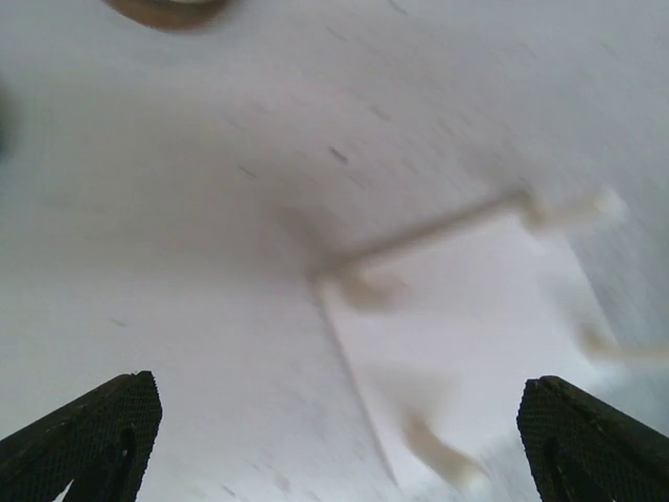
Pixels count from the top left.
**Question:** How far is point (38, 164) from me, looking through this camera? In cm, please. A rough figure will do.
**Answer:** about 23 cm

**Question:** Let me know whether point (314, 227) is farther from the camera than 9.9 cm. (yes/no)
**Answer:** yes

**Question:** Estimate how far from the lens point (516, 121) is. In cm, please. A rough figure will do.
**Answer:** about 29 cm

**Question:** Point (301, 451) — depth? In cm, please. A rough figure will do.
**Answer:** about 22 cm

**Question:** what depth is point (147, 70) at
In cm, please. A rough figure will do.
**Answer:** about 25 cm

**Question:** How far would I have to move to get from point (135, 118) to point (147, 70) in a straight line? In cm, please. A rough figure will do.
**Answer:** about 3 cm

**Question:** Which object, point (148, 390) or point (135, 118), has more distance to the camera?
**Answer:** point (135, 118)

